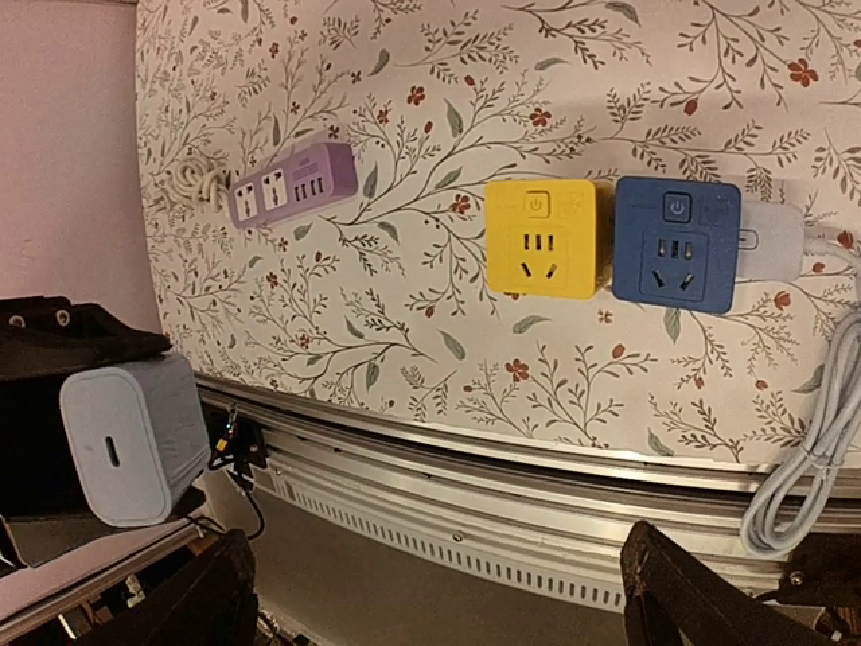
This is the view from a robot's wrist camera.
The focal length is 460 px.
Question: In a Ken Burns effect going from the yellow plastic cube socket at pixel column 548, row 225 to the white adapter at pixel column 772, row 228, does the view drift right or left?
Answer: Right.

Question: If the camera photo were rotated 360 degrees, which side of the yellow plastic cube socket at pixel column 548, row 225 would the white adapter appear on: right or left?
Answer: Right.

